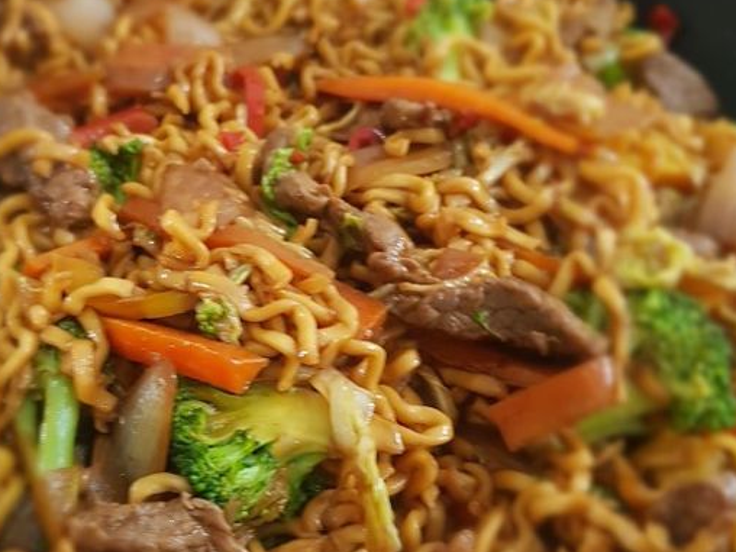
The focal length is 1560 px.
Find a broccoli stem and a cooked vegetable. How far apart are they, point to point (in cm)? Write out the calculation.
Broccoli stem: pixel (55, 415), depth: about 31.2 cm
Cooked vegetable: pixel (451, 100), depth: about 35.4 cm
Gap in the image plane: about 11.0 cm
Depth gap = 35.4 - 31.2 = 4.2 cm
Total distance = sqrt(gap in the image plane^2 + depth gap^2) = sqrt(11.0^2 + 4.2^2) = 11.8 cm
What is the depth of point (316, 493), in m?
0.305
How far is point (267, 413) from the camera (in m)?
0.299
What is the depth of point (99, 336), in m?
0.298
